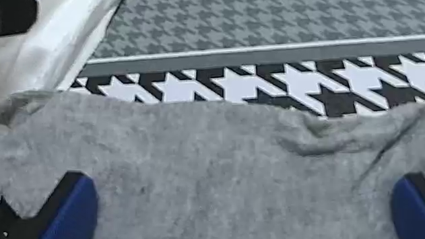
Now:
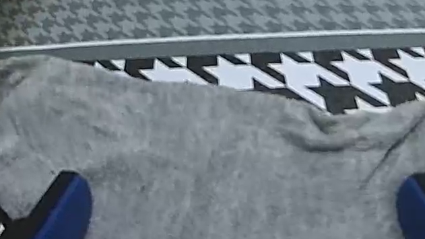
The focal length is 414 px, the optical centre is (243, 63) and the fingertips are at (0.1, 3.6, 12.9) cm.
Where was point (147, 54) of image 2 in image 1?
[159, 68]
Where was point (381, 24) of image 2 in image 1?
[384, 32]
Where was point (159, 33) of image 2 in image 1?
[171, 48]
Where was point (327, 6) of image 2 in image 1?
[332, 17]
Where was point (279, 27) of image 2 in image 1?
[285, 39]
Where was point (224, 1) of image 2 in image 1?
[233, 17]
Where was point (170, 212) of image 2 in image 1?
[171, 214]
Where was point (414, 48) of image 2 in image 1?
[416, 54]
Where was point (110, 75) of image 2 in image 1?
[119, 98]
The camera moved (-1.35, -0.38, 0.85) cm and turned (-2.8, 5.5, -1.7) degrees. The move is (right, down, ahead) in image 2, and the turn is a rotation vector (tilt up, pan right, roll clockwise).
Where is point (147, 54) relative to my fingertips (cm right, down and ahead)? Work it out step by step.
Match in image 1: (159, 68)
Lens distortion: small
Corrected for the turn = (159, 68) rotated by (2.8, -5.5, 1.7) degrees = (117, 44)
Parallax in x = 117 - 147 = -30 px
Pixels from centre = 117 - 243 = -126 px
Depth = (focal length * move right - pixels from centre * move ahead) / parallax = (414 * (-1.35) - (-126) * 0.85) / (-30) = (-558.9 - (-107.1)) / (-30) = -451.8 / (-30) = 15.1 cm
Right of the camera = (x - centre x) * depth / focal length = (147 - 243) * 15.1 / 414 = -3.5 cm
Down from the camera = (y - centre y) * depth / focal length = (54 - 63) * 15.1 / 414 = -0.3 cm
From the fingertips = (right, down, depth) - fingertips = (-3.5, -0.3, 15.1) - (0.1, 3.6, 12.9) = (-3.6, -3.9, 2.2) cm
If I closed now, would that point be between the fingertips? no
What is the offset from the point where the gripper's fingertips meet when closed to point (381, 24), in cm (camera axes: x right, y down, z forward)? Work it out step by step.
Match in image 1: (384, 32)
Lens distortion: small
Corrected for the turn = (384, 32) rotated by (2.8, -5.5, 1.7) degrees = (343, 16)
Parallax in x = 343 - 381 = -38 px
Pixels from centre = 343 - 243 = 100 px
Depth = (focal length * move right - pixels from centre * move ahead) / parallax = (414 * (-1.35) - 100 * 0.85) / (-38) = (-558.9 - 85) / (-38) = -643.9 / (-38) = 16.9 cm
Right of the camera ~ 5.9 cm
Down from the camera ~ -1.7 cm
From the fingertips = (right, down, depth) - fingertips = (5.9, -1.7, 16.9) - (0.1, 3.6, 12.9) = (5.8, -5.3, 4.0) cm
If I closed now, would that point be between the fingertips? no
